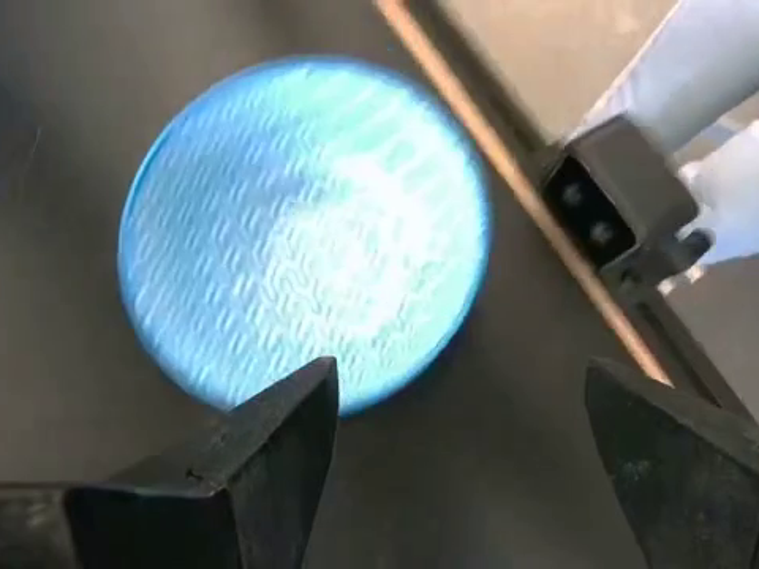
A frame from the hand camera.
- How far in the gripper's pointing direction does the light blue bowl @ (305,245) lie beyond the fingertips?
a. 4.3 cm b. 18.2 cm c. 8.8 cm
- c.
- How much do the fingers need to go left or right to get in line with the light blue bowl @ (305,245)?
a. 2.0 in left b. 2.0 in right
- a.
